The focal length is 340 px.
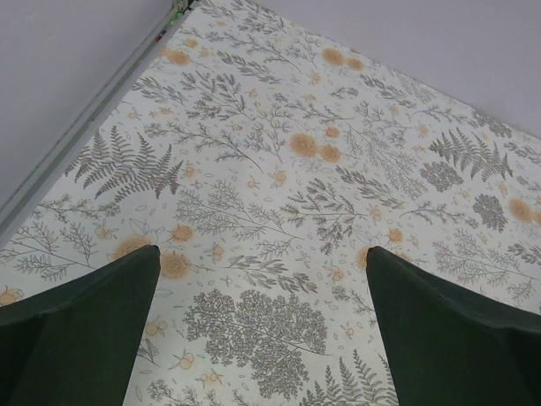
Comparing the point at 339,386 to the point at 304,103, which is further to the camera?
the point at 304,103

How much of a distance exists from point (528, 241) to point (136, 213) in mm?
549

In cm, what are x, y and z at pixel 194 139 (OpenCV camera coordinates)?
(-9.9, -8.2, 44.7)

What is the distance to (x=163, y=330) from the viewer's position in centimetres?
33.9

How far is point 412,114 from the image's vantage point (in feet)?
1.866

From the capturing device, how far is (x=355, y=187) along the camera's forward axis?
474 millimetres

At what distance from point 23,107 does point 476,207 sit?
0.599 meters

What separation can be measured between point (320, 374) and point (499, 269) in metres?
0.301

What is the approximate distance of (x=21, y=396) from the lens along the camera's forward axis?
6.8 cm

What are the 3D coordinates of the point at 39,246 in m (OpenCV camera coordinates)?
(-0.236, 0.044, 0.346)

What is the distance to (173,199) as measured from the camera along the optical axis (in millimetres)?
404

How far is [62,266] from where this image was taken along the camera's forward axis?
343mm

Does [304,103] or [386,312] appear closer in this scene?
[386,312]

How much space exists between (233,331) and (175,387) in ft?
0.246

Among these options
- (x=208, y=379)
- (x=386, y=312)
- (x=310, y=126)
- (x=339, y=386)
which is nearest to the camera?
(x=386, y=312)

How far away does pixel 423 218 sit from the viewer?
18.87 inches

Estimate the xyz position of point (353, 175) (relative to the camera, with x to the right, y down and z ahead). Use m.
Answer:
(0.115, -0.038, 0.483)

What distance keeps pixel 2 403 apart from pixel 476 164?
62.8 cm

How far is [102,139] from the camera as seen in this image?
1.365 ft

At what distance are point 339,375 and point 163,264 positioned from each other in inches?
8.75

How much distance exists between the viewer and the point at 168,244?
378 mm

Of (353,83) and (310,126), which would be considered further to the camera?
(353,83)

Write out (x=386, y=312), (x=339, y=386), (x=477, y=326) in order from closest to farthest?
(x=477, y=326) < (x=386, y=312) < (x=339, y=386)
